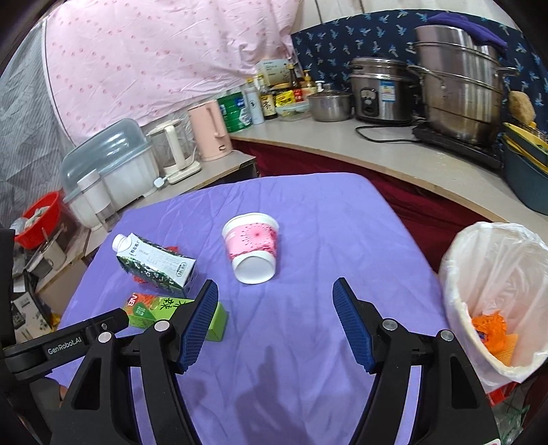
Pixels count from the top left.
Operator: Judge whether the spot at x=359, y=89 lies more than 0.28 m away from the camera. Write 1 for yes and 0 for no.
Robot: 1
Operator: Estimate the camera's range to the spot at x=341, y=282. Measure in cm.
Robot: 10.5 cm
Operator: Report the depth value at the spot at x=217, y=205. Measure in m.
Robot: 0.415 m
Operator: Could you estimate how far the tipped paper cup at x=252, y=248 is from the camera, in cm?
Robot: 25.8 cm
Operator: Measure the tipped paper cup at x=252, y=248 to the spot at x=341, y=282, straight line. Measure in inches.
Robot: 6.5 in
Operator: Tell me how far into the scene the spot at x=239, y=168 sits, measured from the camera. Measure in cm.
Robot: 70.8 cm
